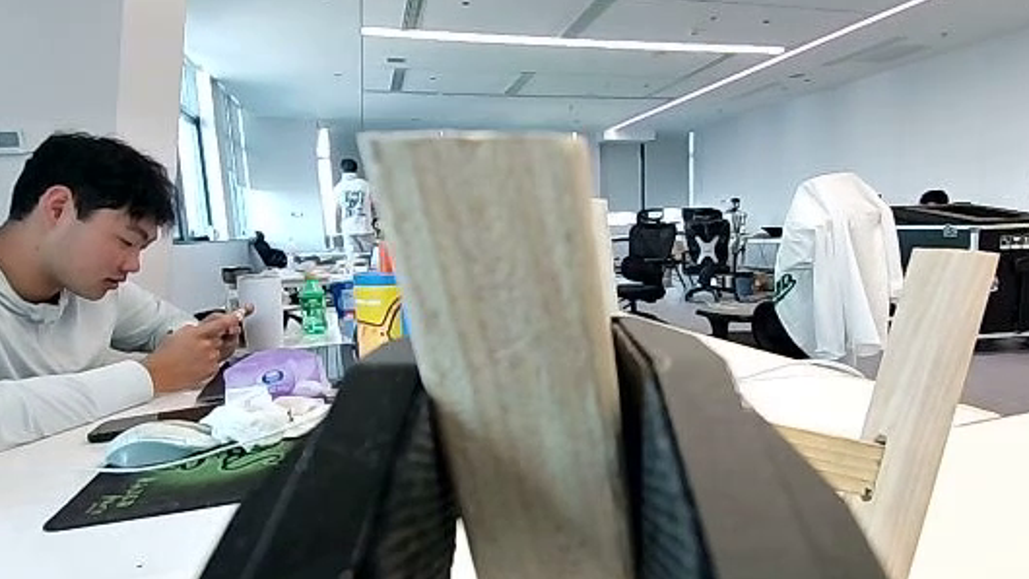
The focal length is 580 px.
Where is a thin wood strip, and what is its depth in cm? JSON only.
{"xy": [488, 216], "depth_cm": 6.8}
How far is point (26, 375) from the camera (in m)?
0.811
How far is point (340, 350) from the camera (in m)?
0.881
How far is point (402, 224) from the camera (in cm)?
6.8
